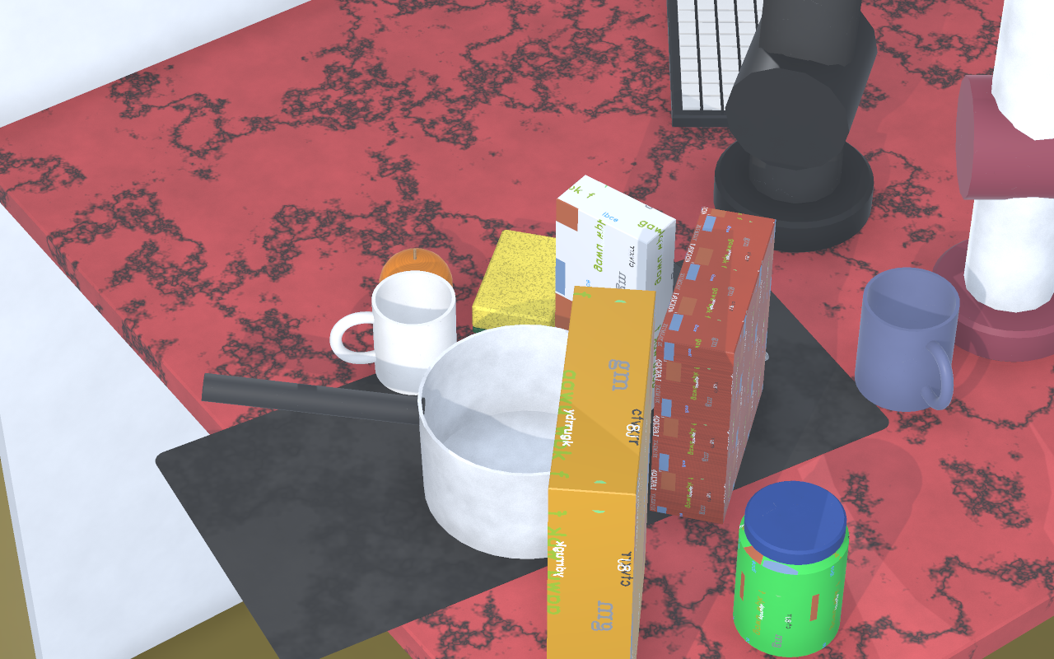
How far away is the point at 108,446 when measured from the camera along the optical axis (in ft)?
9.69

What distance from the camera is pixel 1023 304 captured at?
2.38 m

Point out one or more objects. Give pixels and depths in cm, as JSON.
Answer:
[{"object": "jar", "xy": [790, 569], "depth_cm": 208.0}, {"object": "mug", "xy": [907, 340], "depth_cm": 229.0}]

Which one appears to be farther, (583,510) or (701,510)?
(701,510)

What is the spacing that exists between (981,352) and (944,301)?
72 millimetres

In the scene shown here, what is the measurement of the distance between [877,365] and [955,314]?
77 mm

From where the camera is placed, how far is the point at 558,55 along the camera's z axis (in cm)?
270.0

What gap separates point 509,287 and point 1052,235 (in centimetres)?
45.5

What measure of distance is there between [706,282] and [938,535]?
0.914ft

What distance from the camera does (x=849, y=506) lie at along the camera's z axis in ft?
7.43

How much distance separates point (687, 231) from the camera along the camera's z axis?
98.88 inches

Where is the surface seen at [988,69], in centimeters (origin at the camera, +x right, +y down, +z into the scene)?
(43.5, -24.5, 268.4)

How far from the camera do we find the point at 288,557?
2.23 meters

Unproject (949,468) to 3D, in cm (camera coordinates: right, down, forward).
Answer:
(34.1, 11.2, 229.7)

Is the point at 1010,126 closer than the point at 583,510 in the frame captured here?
No

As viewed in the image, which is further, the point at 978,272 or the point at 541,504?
the point at 978,272

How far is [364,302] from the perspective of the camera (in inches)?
96.19

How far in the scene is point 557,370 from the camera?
2.31 metres
